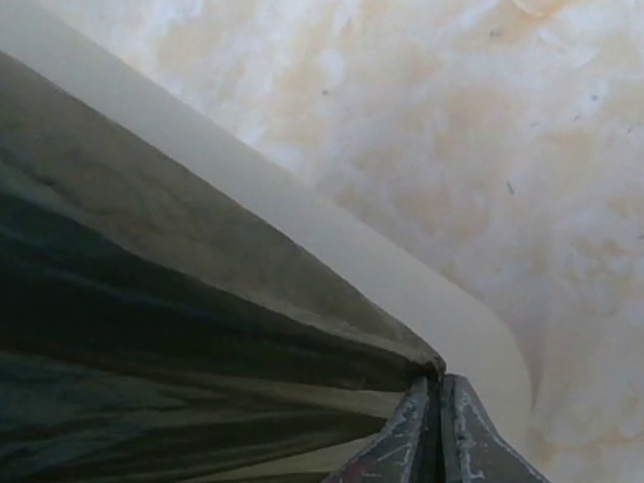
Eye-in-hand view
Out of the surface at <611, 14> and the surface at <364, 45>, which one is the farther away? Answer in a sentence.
Measured from the camera, the farther of the surface at <611, 14> and the surface at <364, 45> is the surface at <364, 45>.
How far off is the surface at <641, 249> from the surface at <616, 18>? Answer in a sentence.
The straight-line distance between the surface at <616, 18> and the surface at <641, 249> is 11.3 centimetres.
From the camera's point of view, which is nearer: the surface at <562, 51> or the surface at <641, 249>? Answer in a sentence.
Comparing the surface at <562, 51> with the surface at <641, 249>, the nearer to the camera is the surface at <641, 249>.
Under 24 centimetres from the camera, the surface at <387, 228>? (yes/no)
No
